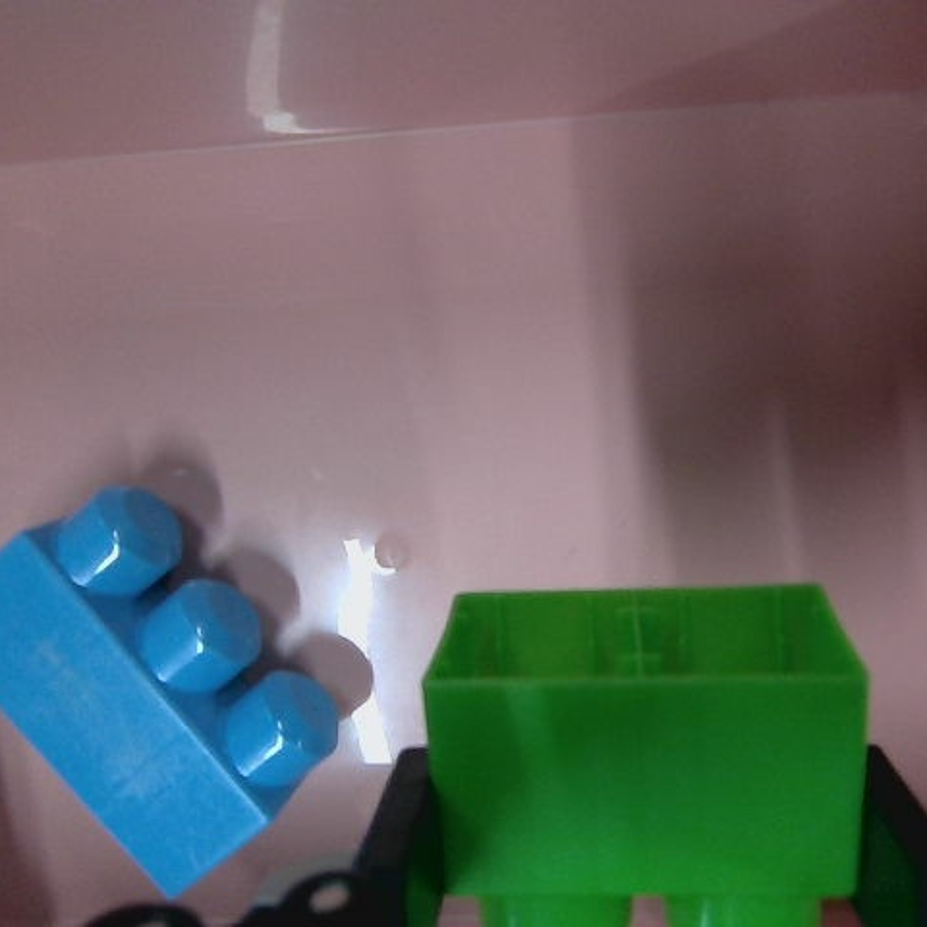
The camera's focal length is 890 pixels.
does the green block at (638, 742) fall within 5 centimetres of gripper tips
Yes.
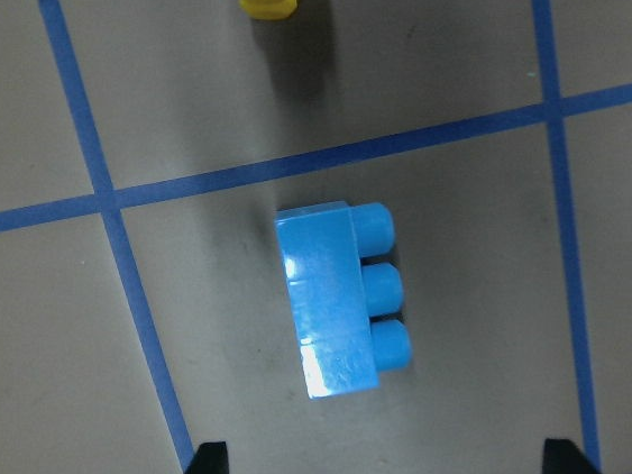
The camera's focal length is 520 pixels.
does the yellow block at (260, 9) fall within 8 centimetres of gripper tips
No.
